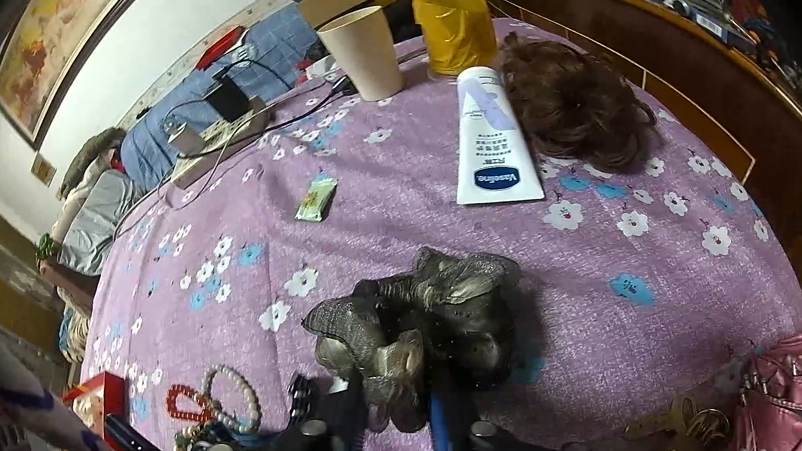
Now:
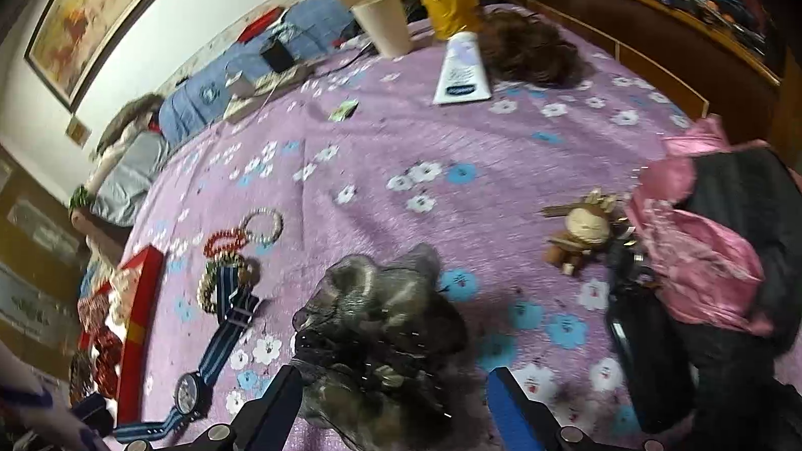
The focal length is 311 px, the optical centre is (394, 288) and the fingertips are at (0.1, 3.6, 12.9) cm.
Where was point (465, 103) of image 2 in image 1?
[506, 205]
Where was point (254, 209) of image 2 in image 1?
[216, 363]
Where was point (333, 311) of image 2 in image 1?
out of view
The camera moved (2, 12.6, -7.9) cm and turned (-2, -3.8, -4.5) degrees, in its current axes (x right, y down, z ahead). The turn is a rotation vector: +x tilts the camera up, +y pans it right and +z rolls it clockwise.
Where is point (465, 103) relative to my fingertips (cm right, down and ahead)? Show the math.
Same point in image 1: (506, 205)
Lens distortion: too large to triangulate
Depth ≈ 25.8 cm
Right of the camera ≈ 6.9 cm
Down from the camera ≈ -18.0 cm
Offset = (right, down, depth) - fingertips = (6.9, -18.0, 25.8) - (0.1, 3.6, 12.9) = (6.8, -21.6, 12.9) cm
Between the fingers? no
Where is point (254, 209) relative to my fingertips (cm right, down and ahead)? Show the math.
Same point in image 1: (216, 363)
Lens distortion: too large to triangulate
Depth ≈ 30.4 cm
Right of the camera ≈ -15.1 cm
Down from the camera ≈ -8.6 cm
Offset = (right, down, depth) - fingertips = (-15.1, -8.6, 30.4) - (0.1, 3.6, 12.9) = (-15.2, -12.2, 17.5) cm
Between the fingers? no
